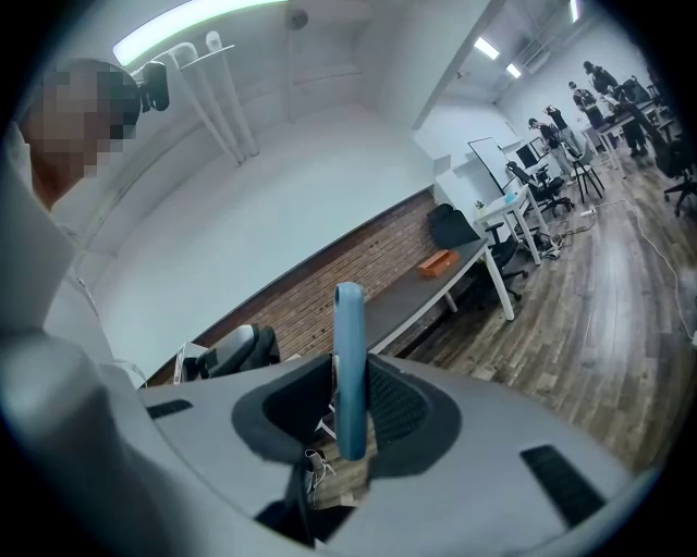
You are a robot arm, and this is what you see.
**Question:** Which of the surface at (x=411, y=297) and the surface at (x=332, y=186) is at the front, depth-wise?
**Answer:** The surface at (x=411, y=297).

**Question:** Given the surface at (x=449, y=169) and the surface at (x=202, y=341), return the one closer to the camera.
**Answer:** The surface at (x=202, y=341).

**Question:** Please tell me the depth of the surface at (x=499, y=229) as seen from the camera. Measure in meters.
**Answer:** 1.40m.

